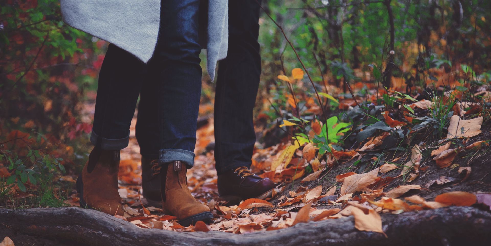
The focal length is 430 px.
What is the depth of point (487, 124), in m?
1.267
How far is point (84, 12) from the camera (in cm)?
120.1
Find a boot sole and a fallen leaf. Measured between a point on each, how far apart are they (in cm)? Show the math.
Boot sole: pixel (196, 218), depth ≈ 118.7 cm
Fallen leaf: pixel (359, 181), depth ≈ 124.7 cm
Difference in the image plane ≈ 47.1 cm
Depth difference = 124.7 - 118.7 = 6.0 cm
Distance = √(difference in the image plane² + depth difference²) = √(47.1² + 6.0²) = 47.5 cm
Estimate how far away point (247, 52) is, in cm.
160.5
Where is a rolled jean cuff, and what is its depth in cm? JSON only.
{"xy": [109, 142], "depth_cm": 130.6}
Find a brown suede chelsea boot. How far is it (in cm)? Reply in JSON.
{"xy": [100, 182], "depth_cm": 132.2}
